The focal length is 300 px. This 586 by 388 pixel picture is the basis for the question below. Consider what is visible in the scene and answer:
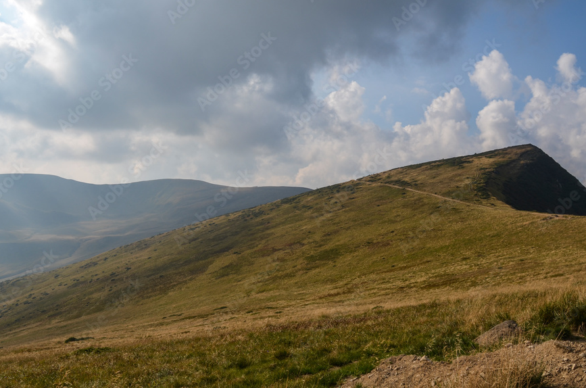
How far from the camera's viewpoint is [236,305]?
5954 cm

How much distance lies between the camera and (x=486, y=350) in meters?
6.98

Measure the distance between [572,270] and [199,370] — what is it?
116 feet

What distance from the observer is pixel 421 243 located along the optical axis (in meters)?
70.2

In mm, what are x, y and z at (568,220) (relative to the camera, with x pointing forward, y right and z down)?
(54655, 46714, 4809)

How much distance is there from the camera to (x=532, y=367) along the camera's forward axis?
5.02 metres

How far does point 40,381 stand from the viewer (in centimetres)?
1085

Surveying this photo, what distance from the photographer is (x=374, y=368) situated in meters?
7.87

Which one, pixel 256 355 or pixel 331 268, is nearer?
pixel 256 355

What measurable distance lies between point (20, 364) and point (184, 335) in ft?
34.7

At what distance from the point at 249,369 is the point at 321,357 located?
2403mm

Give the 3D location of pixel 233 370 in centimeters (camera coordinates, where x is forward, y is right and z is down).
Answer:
(973, -199, 588)

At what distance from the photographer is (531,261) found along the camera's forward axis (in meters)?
40.5

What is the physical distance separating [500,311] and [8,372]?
2154 cm

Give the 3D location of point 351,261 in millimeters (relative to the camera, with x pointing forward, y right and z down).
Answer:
(76215, 14266, 17060)

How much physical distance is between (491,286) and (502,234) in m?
36.3

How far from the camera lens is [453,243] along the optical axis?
210 feet

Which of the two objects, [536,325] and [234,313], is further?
[234,313]

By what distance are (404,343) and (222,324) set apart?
26.4 metres

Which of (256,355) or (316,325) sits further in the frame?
(316,325)

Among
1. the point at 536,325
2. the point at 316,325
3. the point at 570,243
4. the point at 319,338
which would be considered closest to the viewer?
the point at 536,325

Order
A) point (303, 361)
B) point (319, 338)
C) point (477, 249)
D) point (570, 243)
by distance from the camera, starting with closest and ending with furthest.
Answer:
point (303, 361) < point (319, 338) < point (570, 243) < point (477, 249)

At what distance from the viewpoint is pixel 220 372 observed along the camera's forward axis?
9.63 meters
